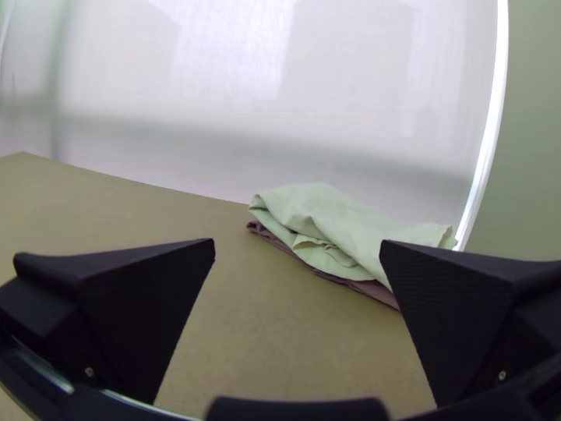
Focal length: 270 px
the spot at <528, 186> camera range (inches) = 22.3
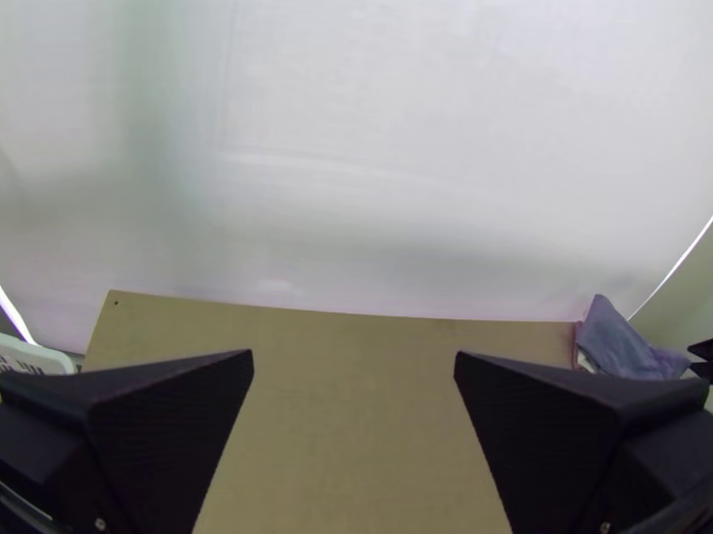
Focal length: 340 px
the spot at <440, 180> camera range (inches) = 19.5
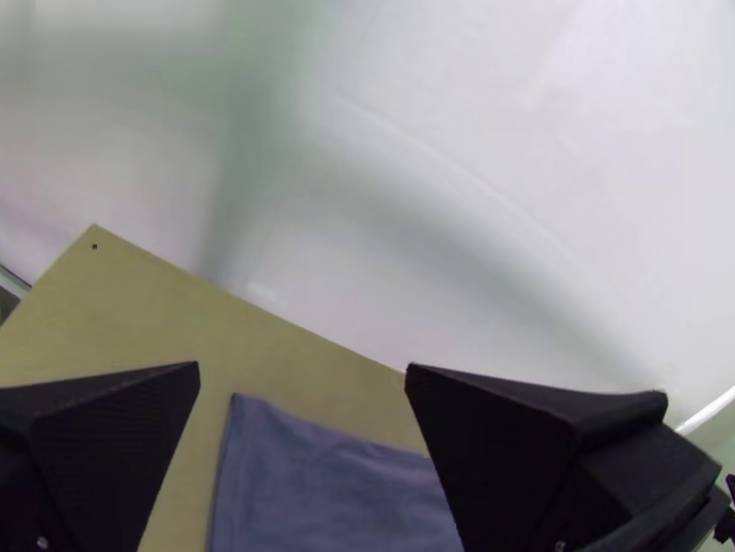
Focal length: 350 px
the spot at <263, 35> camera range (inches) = 9.1
